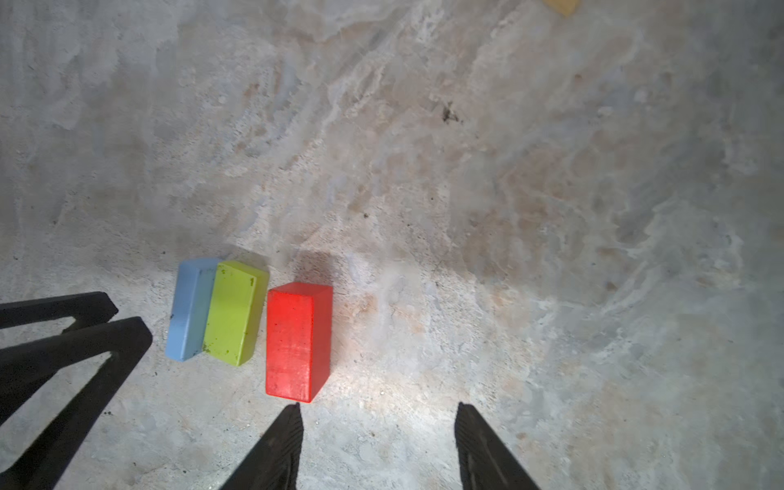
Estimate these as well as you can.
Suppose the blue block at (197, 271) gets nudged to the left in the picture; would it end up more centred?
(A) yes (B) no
(B) no
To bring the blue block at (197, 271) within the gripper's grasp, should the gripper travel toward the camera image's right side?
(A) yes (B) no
(B) no
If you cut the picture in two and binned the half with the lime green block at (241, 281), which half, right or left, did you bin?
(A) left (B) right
(A) left
